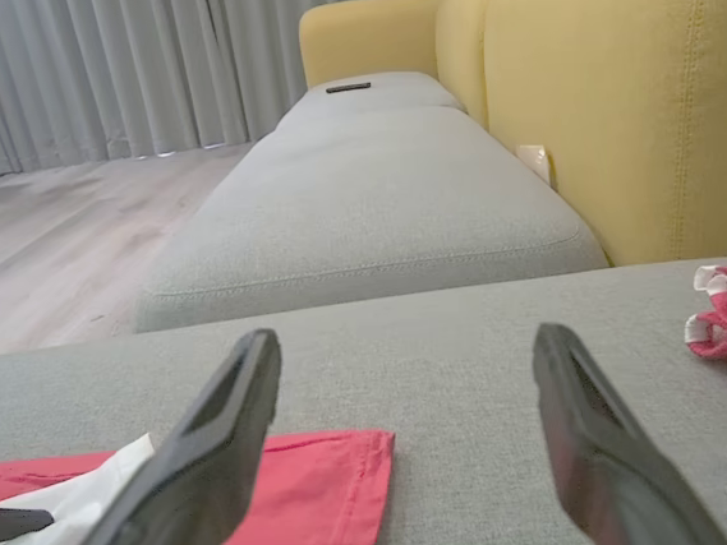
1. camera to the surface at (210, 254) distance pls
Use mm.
750 mm
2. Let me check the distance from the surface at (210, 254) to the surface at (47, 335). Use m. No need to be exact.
0.97 m
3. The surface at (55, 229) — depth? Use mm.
2509 mm
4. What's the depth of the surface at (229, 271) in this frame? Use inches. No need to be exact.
28 in
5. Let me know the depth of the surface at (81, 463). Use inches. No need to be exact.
13 in
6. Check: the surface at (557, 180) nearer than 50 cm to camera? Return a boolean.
false
